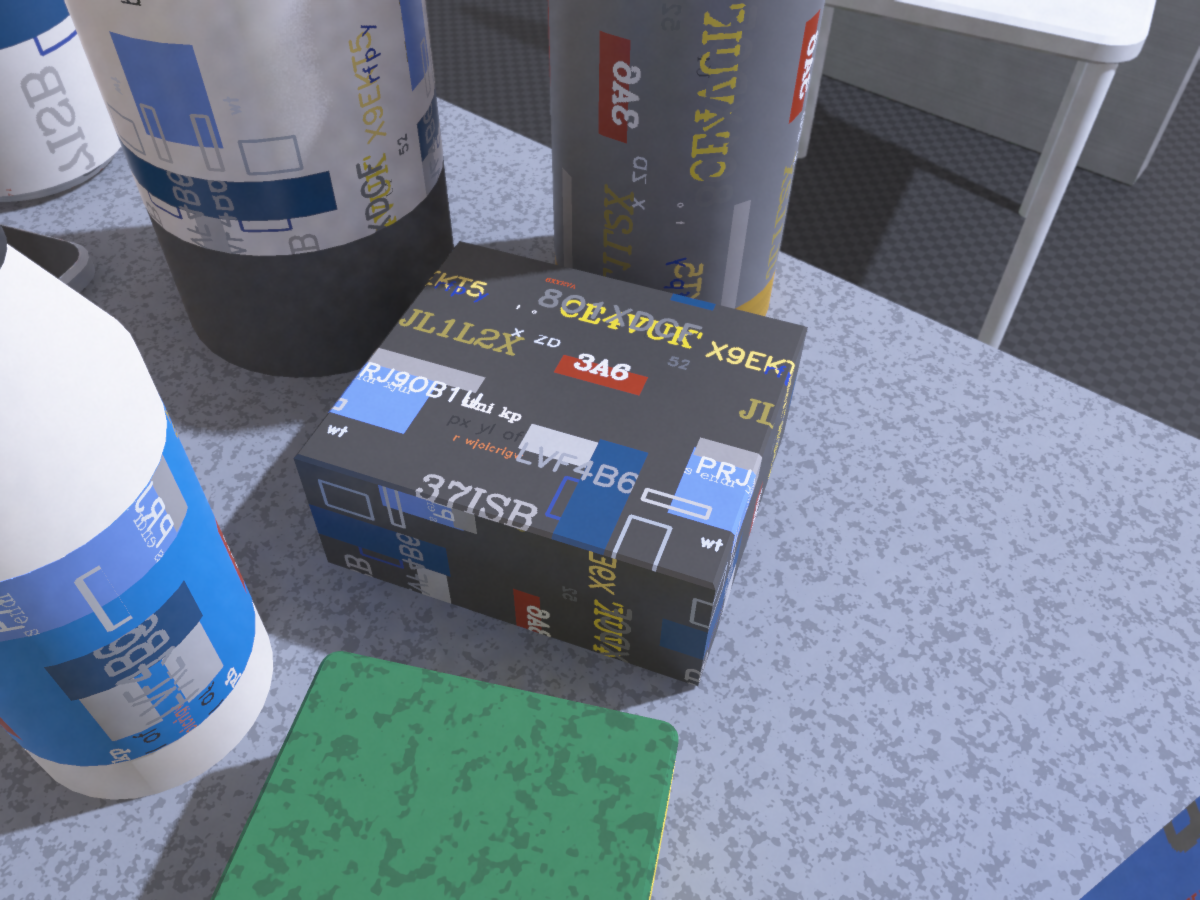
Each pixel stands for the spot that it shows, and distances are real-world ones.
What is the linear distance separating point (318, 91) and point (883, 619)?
16.4 centimetres

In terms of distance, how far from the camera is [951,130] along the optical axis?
1736mm

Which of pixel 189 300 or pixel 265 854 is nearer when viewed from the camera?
pixel 265 854

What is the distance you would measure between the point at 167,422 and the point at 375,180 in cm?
9.6

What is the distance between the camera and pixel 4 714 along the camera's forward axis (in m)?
0.165

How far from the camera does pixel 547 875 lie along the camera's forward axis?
150 millimetres

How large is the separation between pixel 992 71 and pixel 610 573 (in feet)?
5.684

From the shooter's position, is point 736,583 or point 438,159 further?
point 438,159

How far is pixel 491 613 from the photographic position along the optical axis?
214mm

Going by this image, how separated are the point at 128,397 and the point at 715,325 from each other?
12.5 centimetres

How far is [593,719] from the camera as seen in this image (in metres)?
0.166

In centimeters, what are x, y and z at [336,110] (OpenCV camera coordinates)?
(-5.6, -7.2, 21.3)

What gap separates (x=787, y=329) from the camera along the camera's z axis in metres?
0.223

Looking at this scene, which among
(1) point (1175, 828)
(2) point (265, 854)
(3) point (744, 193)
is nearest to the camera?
(1) point (1175, 828)

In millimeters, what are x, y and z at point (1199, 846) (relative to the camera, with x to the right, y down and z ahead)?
(56, 37, 93)

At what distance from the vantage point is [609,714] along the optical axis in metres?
0.167

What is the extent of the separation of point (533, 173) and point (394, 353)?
13.3 centimetres

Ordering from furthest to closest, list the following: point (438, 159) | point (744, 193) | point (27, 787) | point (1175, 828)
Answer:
point (438, 159)
point (744, 193)
point (27, 787)
point (1175, 828)

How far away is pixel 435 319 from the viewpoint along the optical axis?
22.4cm

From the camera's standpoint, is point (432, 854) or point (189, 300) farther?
point (189, 300)

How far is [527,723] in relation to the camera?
166 mm

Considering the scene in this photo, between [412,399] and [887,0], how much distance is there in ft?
3.385

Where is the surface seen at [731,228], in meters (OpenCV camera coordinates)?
(0.031, -0.053, 0.239)
